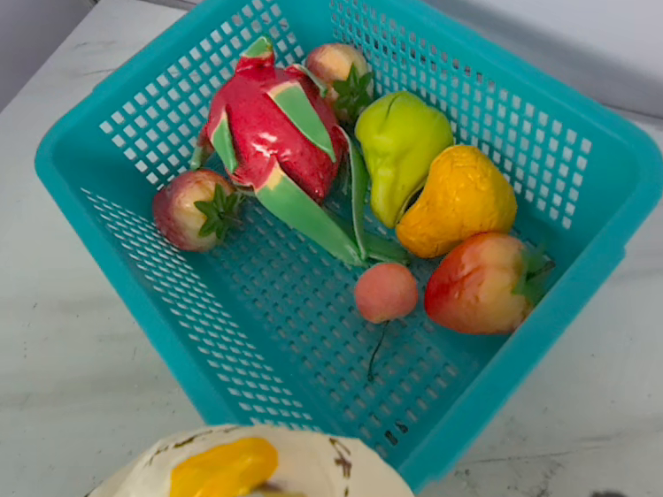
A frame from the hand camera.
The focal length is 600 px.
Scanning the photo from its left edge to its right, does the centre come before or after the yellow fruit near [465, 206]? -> before
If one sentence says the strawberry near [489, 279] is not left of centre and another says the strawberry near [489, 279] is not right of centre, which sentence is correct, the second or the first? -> the first
